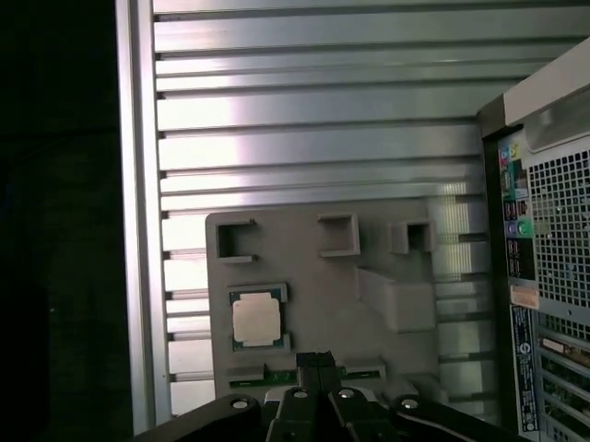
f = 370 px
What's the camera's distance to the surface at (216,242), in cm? 31.5 centimeters
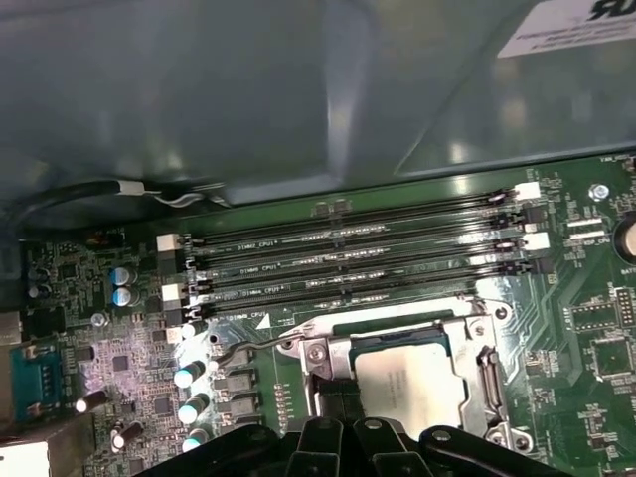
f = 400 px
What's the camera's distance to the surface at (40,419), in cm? 16.4 centimeters
